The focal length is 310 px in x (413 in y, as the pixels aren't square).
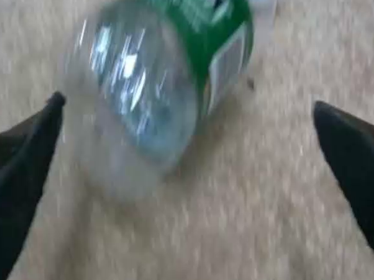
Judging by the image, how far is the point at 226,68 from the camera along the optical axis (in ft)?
0.488

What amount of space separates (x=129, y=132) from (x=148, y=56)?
24 millimetres

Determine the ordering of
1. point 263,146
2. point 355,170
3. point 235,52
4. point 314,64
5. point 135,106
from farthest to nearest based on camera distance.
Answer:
point 314,64 > point 263,146 > point 235,52 > point 135,106 > point 355,170

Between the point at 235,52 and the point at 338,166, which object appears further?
the point at 235,52

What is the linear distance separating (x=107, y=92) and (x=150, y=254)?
0.060 m

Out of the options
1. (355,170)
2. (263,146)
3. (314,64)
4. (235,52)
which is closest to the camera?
(355,170)

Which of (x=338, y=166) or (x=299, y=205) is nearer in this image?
(x=338, y=166)

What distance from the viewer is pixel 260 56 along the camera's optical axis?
217mm

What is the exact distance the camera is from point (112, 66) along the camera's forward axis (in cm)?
12.5

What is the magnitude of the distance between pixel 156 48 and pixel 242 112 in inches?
3.26

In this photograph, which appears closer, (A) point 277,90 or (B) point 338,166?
(B) point 338,166

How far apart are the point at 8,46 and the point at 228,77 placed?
128 mm

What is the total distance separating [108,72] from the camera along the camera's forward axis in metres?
0.125

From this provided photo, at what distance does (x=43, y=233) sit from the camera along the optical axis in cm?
13.8

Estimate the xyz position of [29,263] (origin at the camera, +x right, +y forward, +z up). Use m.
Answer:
(-0.069, 0.132, -0.040)

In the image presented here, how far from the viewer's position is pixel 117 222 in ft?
0.486

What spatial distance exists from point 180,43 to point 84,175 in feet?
0.228

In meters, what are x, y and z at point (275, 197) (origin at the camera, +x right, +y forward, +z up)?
(0.047, 0.173, -0.023)

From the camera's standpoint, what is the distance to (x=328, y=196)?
0.182 m

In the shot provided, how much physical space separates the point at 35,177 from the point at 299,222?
0.132 metres

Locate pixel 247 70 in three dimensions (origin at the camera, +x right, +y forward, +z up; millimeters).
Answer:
(40, 209, 35)

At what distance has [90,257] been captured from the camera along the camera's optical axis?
0.457ft

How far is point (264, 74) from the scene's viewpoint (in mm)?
211
